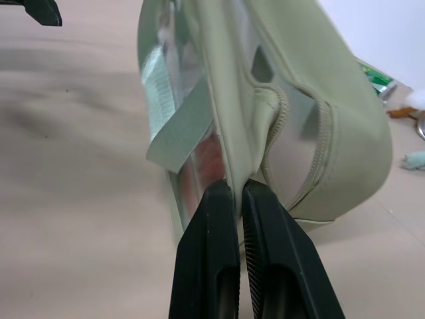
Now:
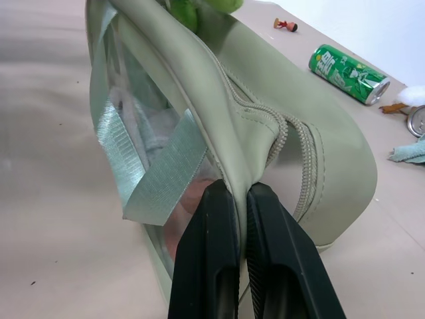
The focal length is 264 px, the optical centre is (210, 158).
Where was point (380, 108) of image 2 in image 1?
[388, 113]
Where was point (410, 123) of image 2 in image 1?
[420, 128]
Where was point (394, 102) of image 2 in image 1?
[401, 106]
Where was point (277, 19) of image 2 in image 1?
hidden
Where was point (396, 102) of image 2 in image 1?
[404, 106]
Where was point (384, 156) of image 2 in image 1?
[395, 163]
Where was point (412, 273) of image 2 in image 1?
out of view
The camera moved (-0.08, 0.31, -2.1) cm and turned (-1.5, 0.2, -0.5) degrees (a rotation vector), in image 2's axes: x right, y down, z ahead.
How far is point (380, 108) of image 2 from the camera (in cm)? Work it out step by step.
Same point in image 1: (388, 113)
Lens distortion: small
With the camera's turn undone = (388, 113) rotated by (1.5, -0.2, 0.5) degrees = (388, 108)
Shift in x = 388 - 380 = 8 px, too small to triangulate
Depth ~ 47.4 cm
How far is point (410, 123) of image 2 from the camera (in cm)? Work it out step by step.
Same point in image 1: (420, 128)
Lens distortion: small
With the camera's turn undone = (420, 128) rotated by (1.5, -0.2, 0.5) degrees = (419, 123)
Shift in x = 419 - 410 = 9 px, too small to triangulate
Depth ~ 43.5 cm
